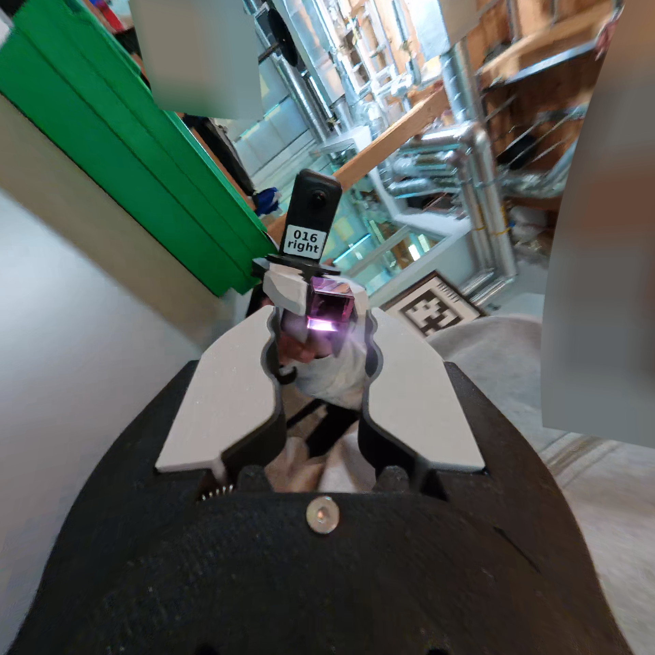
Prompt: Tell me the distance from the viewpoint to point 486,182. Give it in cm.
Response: 235.8 cm

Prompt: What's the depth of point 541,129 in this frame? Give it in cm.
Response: 264.1 cm

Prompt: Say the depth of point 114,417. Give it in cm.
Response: 13.7 cm

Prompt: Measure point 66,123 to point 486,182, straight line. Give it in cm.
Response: 284.9 cm

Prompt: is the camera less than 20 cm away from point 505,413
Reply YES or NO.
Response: NO

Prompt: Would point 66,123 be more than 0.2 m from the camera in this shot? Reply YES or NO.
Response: YES

